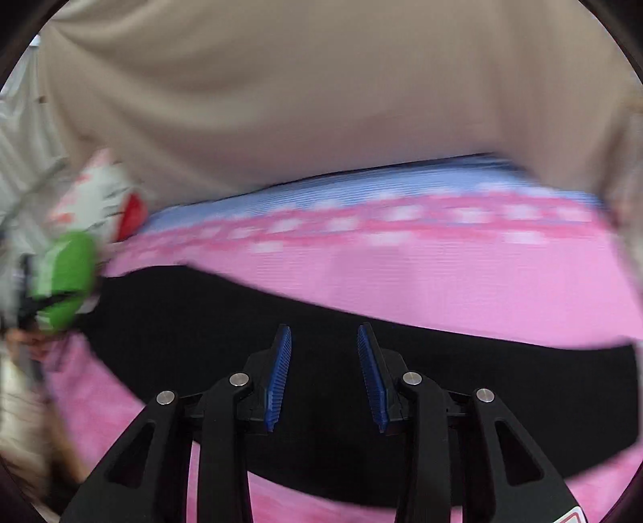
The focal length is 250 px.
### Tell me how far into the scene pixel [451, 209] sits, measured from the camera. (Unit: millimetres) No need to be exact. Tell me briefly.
The camera is 310 millimeters from pixel [451, 209].

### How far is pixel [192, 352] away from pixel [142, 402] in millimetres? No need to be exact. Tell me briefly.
They're about 89 millimeters apart.

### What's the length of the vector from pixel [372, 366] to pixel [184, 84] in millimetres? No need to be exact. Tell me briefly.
It comes to 554 millimeters.

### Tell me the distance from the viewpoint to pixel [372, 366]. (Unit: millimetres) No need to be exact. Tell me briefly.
Somewhere near 89 millimeters.

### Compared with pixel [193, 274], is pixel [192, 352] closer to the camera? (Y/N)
Y.

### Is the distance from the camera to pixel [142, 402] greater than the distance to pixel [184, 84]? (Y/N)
N.

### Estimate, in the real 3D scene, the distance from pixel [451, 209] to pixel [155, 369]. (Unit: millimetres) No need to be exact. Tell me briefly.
Around 425 millimeters, point to point.

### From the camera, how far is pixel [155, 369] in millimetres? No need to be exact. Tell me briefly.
I'd estimate 212 millimeters.

